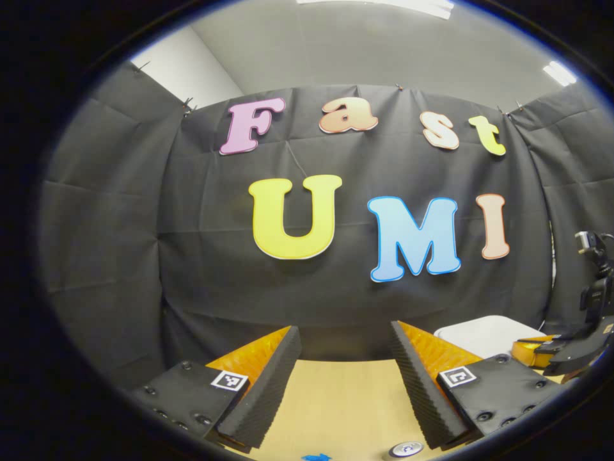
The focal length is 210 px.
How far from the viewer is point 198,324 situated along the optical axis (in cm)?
74.5

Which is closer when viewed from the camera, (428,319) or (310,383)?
(310,383)

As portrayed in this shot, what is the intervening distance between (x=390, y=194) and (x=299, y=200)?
342 mm

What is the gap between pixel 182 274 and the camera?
77.1 centimetres

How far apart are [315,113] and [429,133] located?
0.529m

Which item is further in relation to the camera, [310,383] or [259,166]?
[259,166]

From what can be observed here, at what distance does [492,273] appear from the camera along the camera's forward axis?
24.27 inches

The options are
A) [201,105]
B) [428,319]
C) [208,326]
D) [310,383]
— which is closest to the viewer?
[310,383]

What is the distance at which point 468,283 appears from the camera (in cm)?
63.0

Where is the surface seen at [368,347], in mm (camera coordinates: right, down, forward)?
(223, 524, 656)

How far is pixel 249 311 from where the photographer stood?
72.3cm

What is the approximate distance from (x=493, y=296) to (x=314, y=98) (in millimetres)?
1377

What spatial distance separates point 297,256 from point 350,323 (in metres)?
0.347

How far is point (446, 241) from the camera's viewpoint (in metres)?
0.660

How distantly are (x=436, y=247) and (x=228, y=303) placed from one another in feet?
2.818

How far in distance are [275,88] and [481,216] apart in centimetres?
153.0

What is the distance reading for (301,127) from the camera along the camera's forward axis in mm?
773

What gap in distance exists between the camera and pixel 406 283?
66.5 cm

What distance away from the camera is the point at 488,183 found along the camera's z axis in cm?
65.8

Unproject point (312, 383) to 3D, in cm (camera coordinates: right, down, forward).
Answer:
(-0.8, 57.9, 50.5)

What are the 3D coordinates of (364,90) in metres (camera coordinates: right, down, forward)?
(0.247, -0.801, 0.766)

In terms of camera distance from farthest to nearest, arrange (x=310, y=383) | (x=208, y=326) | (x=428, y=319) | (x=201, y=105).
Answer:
(x=201, y=105) > (x=208, y=326) > (x=428, y=319) > (x=310, y=383)

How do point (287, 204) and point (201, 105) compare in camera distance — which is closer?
point (287, 204)
